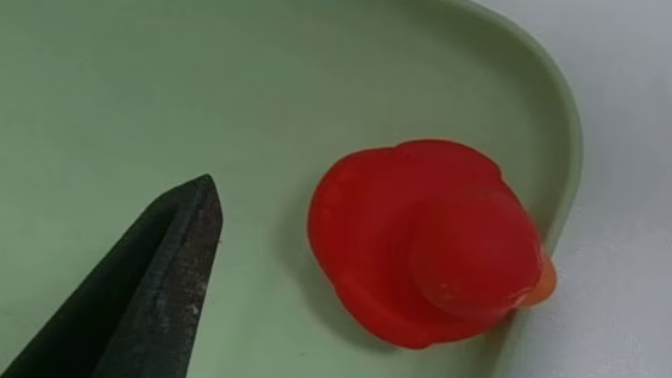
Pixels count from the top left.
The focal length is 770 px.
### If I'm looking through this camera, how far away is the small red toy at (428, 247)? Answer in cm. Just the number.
15.0

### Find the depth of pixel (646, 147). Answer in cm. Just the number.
19.0

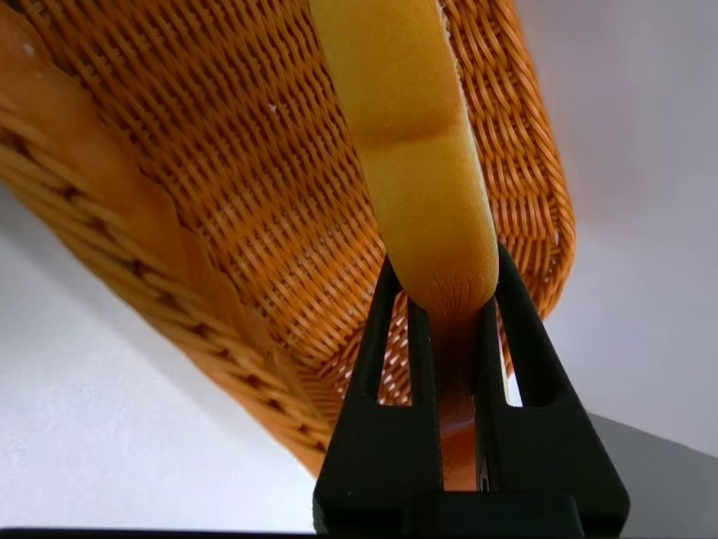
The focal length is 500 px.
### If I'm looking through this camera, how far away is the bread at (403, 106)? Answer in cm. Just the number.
8.5

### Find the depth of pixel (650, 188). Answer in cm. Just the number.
25.1

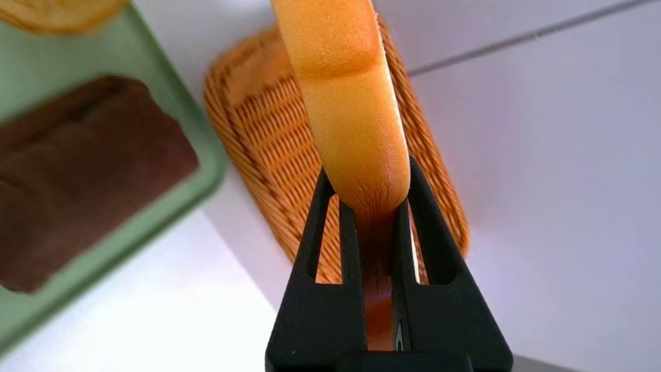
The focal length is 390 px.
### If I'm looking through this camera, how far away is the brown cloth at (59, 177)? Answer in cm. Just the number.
20.4

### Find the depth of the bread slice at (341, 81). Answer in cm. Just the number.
8.5

